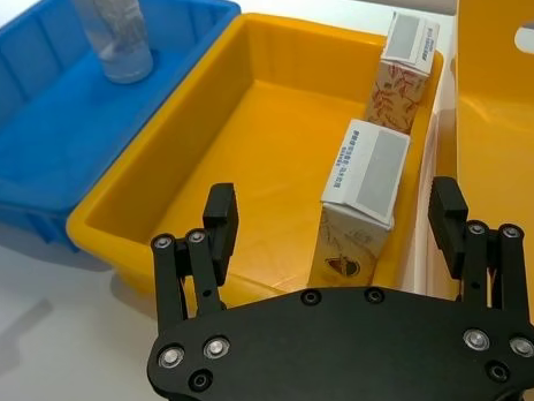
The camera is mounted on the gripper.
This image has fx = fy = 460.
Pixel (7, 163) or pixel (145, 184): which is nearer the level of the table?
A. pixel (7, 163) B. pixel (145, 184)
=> A. pixel (7, 163)
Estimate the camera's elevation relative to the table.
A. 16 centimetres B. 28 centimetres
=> B. 28 centimetres
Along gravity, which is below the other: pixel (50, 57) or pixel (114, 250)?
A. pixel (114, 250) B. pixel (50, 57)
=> B. pixel (50, 57)
